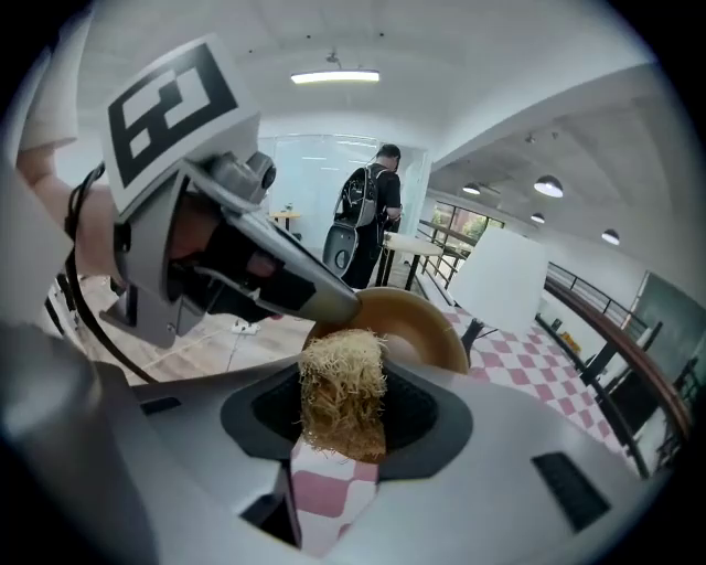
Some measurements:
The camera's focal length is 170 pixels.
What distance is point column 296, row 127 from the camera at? 2664 mm from the camera.
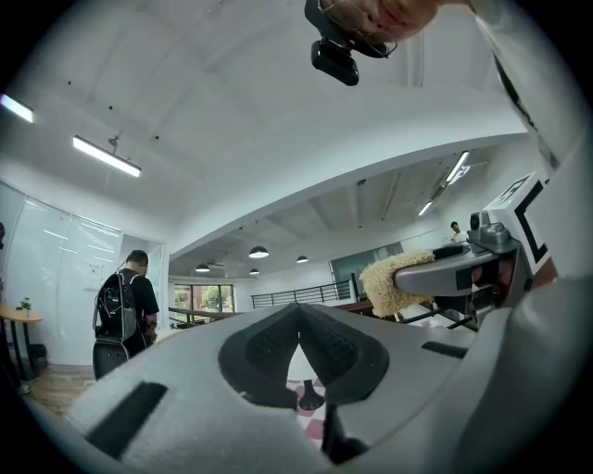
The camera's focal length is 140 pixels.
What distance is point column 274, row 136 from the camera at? 1882 mm from the camera.
